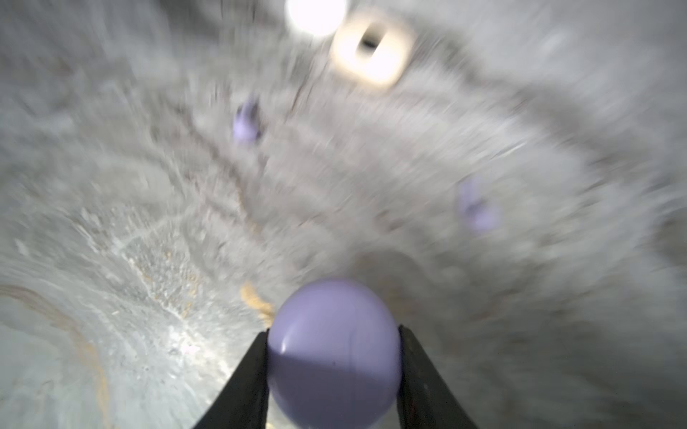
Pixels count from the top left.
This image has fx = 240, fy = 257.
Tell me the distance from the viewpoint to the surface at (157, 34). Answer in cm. About 19 centimetres.
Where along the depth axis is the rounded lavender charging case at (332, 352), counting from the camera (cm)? About 8 centimetres.
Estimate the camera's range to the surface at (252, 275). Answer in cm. About 14 centimetres.
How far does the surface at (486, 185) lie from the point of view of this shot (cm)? About 16 centimetres.
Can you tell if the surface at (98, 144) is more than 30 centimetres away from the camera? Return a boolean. False
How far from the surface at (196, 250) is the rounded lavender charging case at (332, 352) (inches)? About 4 inches.
